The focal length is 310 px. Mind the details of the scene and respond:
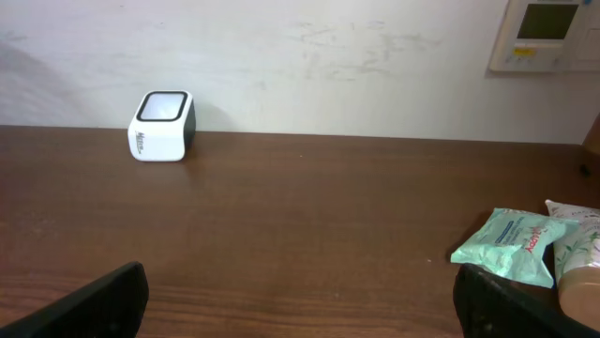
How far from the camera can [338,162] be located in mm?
528

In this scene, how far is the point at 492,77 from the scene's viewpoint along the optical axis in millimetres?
566

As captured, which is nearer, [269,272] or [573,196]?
[269,272]

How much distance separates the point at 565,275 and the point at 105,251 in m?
0.460

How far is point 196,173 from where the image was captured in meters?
0.489

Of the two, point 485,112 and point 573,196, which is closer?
point 573,196

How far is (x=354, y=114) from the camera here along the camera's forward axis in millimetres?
623

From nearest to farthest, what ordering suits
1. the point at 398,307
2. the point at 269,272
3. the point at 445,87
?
the point at 398,307 → the point at 269,272 → the point at 445,87

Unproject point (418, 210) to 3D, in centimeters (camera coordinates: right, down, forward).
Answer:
(16.5, 5.8, 41.3)

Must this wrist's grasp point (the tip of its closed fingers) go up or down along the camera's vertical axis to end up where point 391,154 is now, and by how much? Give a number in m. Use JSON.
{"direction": "up", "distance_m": 0.060}

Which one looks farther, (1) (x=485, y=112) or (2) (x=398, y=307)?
(1) (x=485, y=112)

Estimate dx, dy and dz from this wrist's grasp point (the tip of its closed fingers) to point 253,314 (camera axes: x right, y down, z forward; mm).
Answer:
(-39, 98, 178)

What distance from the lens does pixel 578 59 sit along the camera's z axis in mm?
530

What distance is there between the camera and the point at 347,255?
1.112 feet

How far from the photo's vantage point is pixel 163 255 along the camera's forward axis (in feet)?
1.089

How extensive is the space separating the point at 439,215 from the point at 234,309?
286 millimetres

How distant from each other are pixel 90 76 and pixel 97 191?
30.4 cm

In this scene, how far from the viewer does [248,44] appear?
573 mm

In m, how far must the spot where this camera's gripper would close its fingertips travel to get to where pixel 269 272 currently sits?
0.234

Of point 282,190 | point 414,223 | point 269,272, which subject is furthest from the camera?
point 282,190

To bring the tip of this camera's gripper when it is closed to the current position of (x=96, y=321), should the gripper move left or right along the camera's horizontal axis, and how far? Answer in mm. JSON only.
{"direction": "left", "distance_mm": 49}

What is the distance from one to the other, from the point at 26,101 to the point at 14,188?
0.300m

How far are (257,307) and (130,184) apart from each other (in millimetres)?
295

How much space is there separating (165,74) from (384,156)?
0.456m

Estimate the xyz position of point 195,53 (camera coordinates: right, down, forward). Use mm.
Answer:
(-196, -221, 583)

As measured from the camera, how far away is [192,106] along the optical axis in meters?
0.571

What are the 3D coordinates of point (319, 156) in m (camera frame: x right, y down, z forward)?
(0.039, -0.021, 0.548)
